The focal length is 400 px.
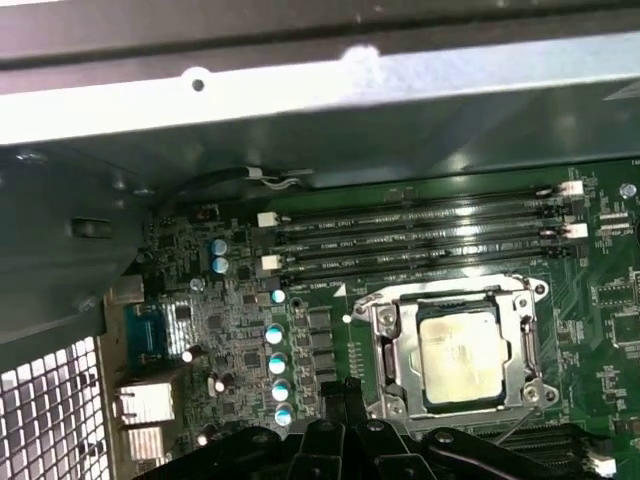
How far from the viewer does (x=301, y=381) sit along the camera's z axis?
7.99 inches

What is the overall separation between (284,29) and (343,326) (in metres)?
0.167

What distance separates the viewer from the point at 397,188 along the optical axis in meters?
0.204

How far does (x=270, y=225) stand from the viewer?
0.188 metres

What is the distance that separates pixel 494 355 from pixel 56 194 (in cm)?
19.5

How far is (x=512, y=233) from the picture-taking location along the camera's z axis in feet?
0.667

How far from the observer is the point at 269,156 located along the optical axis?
0.457 ft

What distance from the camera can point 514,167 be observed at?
7.99 inches

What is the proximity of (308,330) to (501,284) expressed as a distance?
10.2 cm

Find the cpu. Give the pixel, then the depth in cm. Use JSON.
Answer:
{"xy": [458, 355], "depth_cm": 19.7}

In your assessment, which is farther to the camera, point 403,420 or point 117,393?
point 403,420

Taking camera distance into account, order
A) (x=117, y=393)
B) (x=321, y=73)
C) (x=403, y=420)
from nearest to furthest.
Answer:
(x=321, y=73)
(x=117, y=393)
(x=403, y=420)

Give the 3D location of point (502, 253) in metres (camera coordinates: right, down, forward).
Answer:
(0.095, 0.005, 0.204)

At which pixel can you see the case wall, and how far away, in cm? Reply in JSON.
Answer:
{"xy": [300, 90], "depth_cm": 5.5}

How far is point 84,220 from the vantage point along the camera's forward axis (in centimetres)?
11.8

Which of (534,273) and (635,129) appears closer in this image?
(635,129)

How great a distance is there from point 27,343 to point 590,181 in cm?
25.8

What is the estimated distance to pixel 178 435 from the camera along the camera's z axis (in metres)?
0.195

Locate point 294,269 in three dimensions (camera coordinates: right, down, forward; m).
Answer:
(-0.012, 0.013, 0.201)
